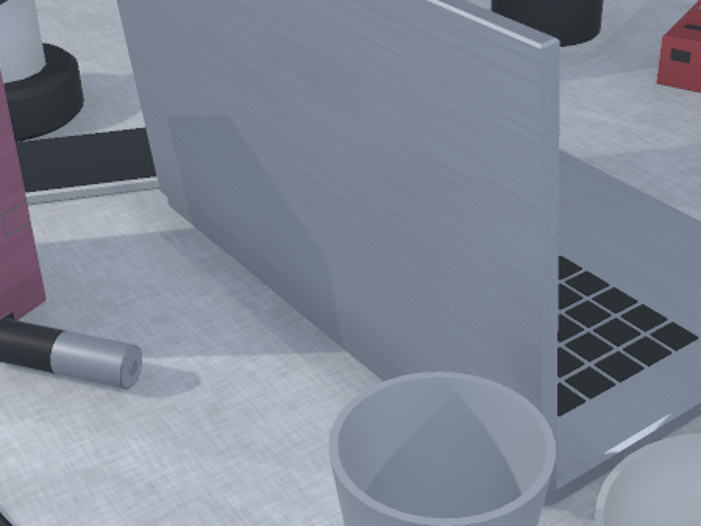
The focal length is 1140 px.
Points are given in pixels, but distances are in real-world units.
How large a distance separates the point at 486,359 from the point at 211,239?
242mm

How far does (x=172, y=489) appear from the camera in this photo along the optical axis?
0.481m

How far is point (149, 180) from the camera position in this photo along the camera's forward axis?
69.4cm

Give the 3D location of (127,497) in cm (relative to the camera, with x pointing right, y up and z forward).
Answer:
(-9.2, -9.7, 47.8)

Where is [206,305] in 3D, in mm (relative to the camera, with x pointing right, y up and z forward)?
(-74, -22, 594)

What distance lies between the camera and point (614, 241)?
0.614 meters

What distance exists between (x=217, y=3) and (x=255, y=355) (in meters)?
0.168

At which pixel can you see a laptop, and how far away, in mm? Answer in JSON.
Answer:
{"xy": [427, 181], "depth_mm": 427}

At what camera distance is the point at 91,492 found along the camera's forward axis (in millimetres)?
481

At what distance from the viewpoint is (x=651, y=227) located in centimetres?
62.5

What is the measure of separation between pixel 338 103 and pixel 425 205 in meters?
0.058

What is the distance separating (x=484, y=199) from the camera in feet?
1.313

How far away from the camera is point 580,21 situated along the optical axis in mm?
869

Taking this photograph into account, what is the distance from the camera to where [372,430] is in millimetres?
399
